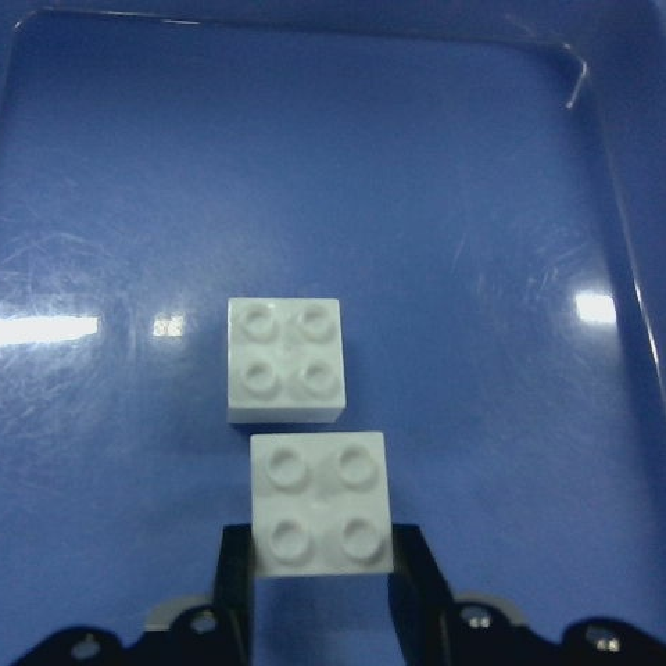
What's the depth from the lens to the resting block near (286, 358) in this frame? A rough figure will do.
Roughly 18 centimetres

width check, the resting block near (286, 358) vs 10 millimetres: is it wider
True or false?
True

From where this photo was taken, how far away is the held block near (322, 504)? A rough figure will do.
Roughly 15 centimetres

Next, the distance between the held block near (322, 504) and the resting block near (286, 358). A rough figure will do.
Roughly 4 centimetres

